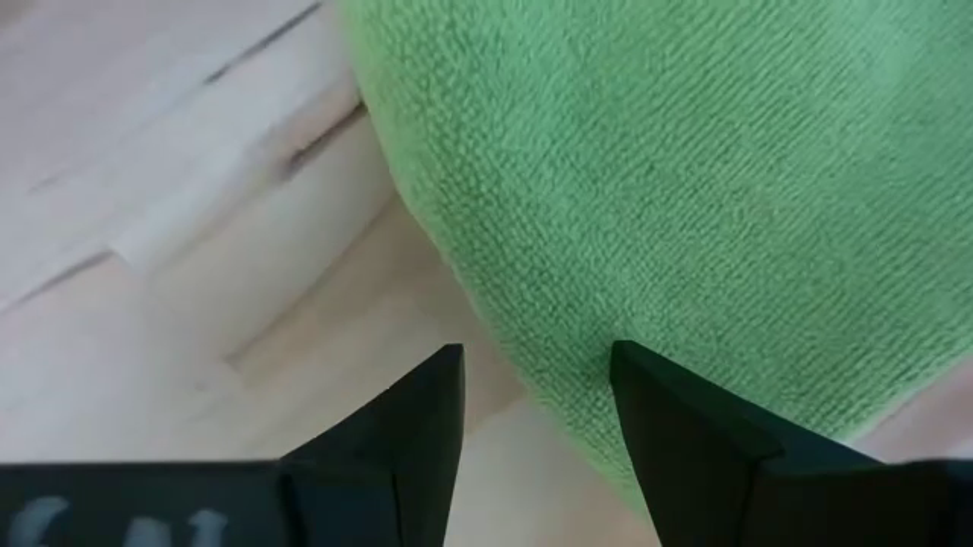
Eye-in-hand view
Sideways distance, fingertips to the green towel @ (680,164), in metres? Right by 0.036 m
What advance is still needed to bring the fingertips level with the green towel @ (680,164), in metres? About 0.026 m
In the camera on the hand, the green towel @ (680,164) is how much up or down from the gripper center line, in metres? Up by 0.041 m
